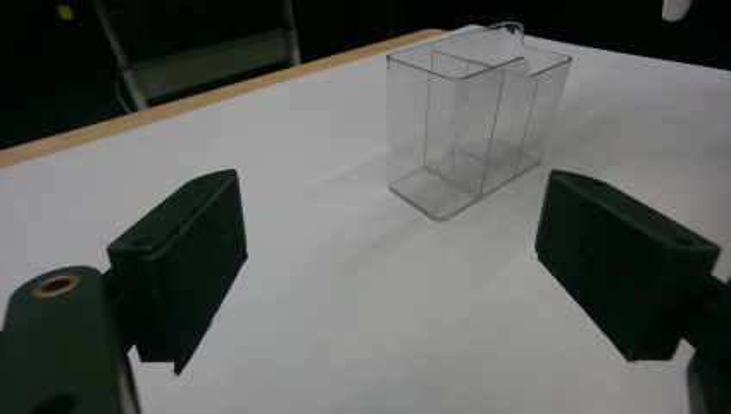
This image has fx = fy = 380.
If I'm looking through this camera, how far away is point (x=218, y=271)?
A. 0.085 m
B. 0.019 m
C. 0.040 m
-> A
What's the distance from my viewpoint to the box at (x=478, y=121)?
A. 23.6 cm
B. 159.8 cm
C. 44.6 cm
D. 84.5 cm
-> A
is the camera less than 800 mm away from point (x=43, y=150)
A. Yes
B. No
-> A
